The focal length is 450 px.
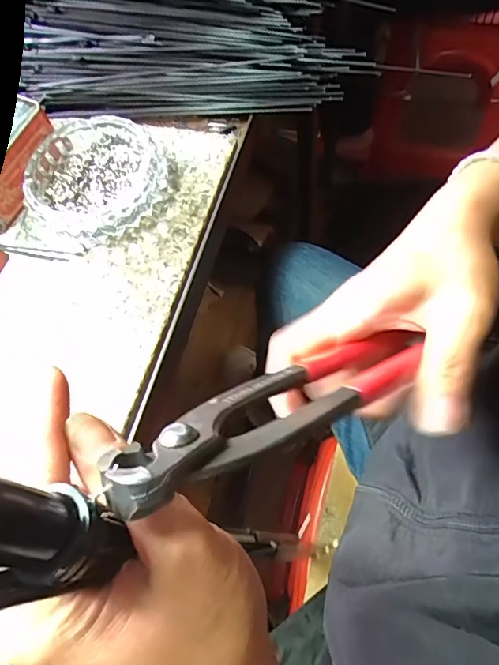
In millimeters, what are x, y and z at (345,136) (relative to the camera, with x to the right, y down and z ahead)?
(257, -526, 1193)

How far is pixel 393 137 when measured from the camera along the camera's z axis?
121.4 cm

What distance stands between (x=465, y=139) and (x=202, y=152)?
45.19 inches

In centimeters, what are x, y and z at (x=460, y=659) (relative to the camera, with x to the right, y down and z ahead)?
(9.1, 14.0, 19.1)

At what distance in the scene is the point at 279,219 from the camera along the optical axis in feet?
3.748

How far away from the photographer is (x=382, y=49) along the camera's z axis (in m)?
1.005

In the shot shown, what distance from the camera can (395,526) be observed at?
0.317m

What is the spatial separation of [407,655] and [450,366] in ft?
0.477

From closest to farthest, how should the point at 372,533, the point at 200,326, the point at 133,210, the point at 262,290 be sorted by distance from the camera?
the point at 372,533
the point at 133,210
the point at 262,290
the point at 200,326

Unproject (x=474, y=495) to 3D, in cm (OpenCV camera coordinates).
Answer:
(13.3, 9.6, 26.2)

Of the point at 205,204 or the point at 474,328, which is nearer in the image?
the point at 474,328

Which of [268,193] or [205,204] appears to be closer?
[205,204]

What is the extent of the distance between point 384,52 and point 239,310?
68.9 centimetres

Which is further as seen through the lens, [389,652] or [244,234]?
[244,234]

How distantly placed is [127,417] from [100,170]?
23.0cm

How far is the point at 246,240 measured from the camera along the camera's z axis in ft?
3.707

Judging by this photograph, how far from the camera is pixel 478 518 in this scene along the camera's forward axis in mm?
249

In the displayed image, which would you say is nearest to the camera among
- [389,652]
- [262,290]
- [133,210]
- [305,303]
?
[389,652]

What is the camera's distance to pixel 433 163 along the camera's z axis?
1282 millimetres

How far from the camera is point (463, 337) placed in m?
0.185

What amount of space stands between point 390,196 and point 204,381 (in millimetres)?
668

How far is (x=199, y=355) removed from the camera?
1018mm

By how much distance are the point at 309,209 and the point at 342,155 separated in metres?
0.230
